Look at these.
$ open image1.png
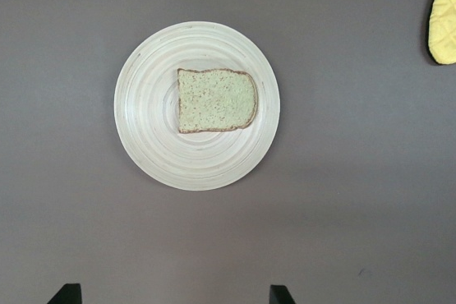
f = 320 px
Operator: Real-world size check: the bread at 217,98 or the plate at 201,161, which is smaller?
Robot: bread
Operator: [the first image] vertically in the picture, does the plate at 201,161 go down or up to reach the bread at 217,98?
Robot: up
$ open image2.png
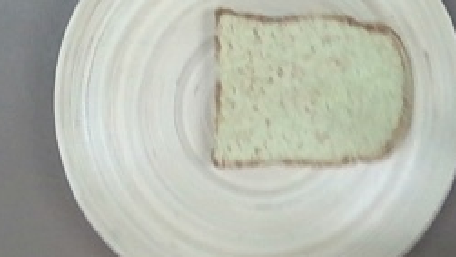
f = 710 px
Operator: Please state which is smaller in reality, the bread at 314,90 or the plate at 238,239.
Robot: bread
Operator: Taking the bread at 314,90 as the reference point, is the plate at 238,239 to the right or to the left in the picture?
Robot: left
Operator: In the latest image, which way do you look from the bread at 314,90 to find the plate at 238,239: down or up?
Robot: down
